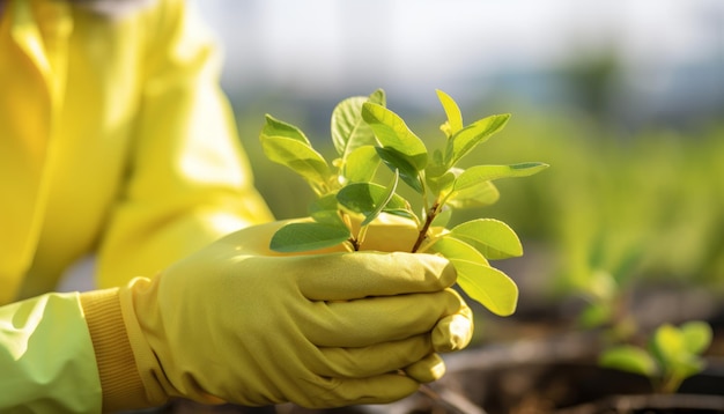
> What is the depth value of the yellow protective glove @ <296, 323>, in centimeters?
78.4 centimeters
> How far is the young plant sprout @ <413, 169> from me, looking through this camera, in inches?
30.2 inches
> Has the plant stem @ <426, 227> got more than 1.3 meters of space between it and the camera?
no
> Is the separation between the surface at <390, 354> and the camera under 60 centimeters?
no
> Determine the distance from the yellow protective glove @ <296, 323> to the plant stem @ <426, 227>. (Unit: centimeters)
9.0 centimeters
